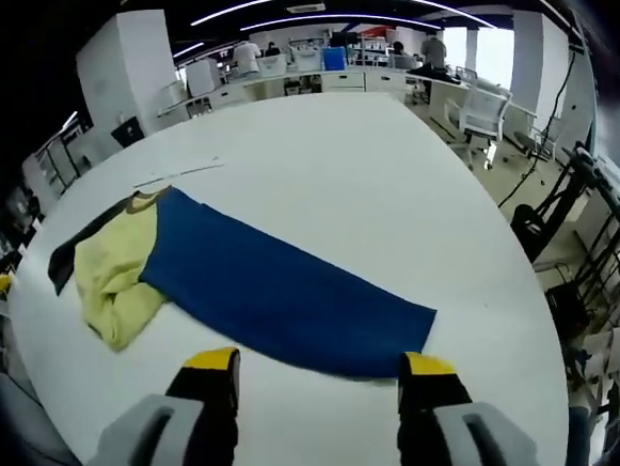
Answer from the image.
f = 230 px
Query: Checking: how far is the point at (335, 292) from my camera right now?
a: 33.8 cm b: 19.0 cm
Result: b: 19.0 cm
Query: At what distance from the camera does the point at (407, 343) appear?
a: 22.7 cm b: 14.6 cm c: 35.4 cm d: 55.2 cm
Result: b: 14.6 cm
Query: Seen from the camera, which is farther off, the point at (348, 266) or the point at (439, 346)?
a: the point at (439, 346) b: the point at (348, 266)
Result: b: the point at (348, 266)
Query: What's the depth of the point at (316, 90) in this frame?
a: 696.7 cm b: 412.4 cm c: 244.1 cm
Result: b: 412.4 cm
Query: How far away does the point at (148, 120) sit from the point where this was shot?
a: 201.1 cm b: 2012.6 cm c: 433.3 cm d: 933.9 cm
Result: a: 201.1 cm
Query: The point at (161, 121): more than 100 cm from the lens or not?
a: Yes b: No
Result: a: Yes
